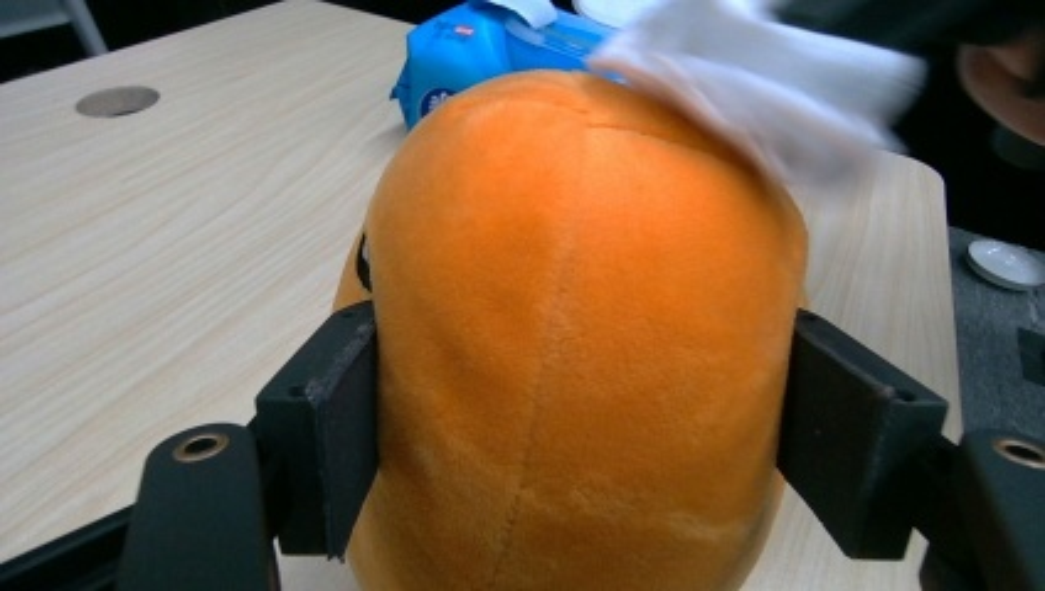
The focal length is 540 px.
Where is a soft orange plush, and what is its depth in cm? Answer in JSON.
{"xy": [585, 240], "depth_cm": 6.7}
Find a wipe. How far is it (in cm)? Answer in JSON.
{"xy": [799, 92], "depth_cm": 8.1}
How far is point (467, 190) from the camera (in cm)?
7.2
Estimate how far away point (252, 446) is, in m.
0.062
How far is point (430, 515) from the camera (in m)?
0.077
